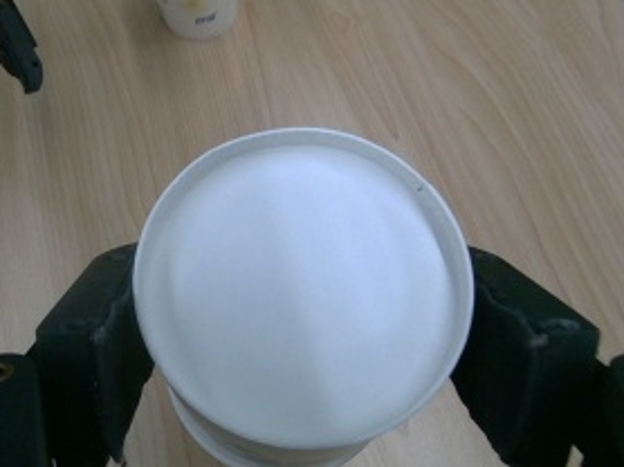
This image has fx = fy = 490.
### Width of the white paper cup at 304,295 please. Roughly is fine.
54 millimetres

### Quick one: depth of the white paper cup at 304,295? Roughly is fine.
81 millimetres

